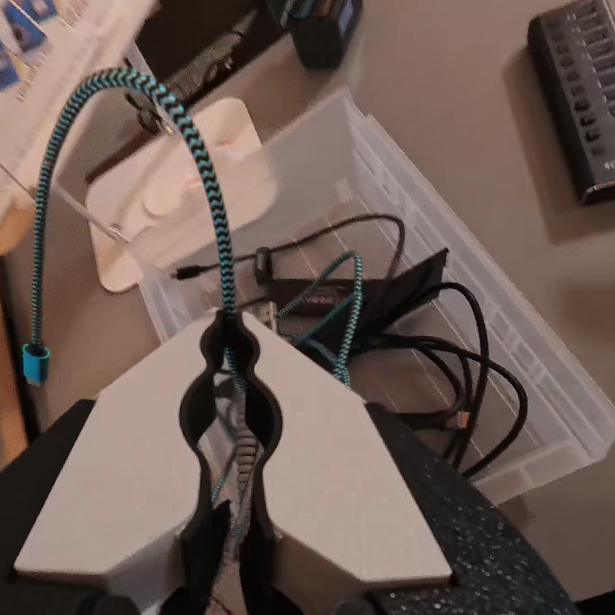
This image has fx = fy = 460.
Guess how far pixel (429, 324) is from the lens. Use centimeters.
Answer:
about 39 centimeters
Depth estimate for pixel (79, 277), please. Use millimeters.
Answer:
about 522 millimeters
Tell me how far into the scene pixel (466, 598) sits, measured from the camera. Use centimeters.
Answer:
about 6 centimeters
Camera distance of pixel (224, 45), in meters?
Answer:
about 0.61 meters
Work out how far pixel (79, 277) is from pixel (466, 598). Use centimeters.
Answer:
about 55 centimeters
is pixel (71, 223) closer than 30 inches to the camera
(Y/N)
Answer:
Y
